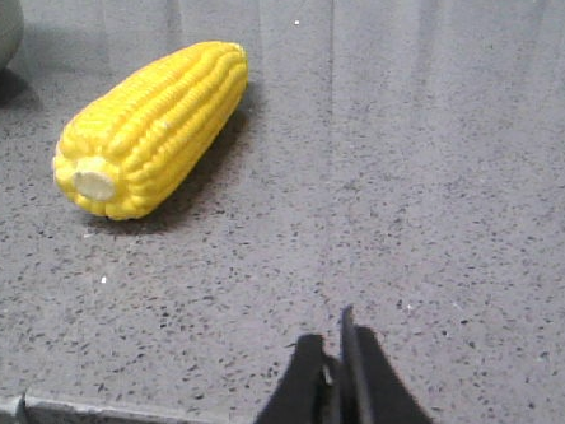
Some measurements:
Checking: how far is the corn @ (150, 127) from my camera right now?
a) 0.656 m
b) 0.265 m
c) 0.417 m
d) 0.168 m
b)
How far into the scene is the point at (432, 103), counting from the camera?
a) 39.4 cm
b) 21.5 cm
a)
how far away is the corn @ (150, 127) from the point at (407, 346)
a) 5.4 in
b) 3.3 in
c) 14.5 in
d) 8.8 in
a)
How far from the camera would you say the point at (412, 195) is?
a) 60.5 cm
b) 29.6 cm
b)
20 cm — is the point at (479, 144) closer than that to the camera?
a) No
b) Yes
a)
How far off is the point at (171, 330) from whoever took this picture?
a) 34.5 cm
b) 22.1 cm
b)
